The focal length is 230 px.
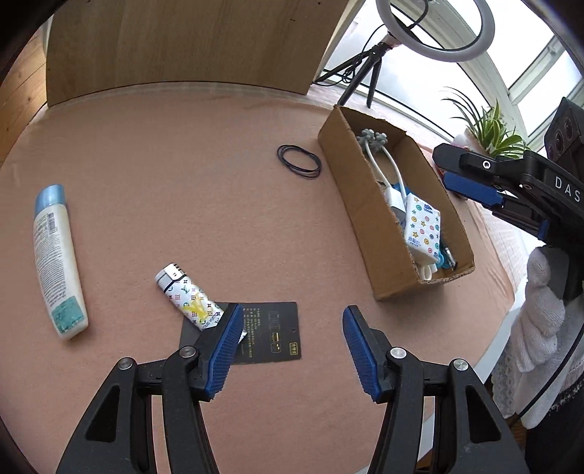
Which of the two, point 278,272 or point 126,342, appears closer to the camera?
point 126,342

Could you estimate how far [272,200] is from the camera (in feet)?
0.75

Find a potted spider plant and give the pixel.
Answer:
(489, 127)

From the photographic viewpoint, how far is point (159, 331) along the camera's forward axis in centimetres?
14.0

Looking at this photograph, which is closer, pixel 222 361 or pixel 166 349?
pixel 222 361

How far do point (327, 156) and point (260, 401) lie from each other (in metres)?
0.30

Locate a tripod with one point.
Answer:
[434, 32]

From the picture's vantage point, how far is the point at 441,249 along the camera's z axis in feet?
0.91

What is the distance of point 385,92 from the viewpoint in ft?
1.80

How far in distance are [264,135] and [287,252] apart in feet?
0.56

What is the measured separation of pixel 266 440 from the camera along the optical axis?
0.426ft

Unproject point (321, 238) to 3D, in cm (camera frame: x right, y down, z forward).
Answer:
(3.0, -1.1, 23.2)

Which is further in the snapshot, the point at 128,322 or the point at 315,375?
the point at 315,375

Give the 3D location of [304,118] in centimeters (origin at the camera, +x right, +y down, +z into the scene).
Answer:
(1.9, -21.6, 32.7)

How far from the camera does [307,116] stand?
13.14 inches

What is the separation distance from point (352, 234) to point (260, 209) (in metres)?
0.11

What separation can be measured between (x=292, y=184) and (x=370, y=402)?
248 millimetres

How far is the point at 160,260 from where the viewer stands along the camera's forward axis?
0.16m

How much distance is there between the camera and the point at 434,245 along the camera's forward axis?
0.22 metres
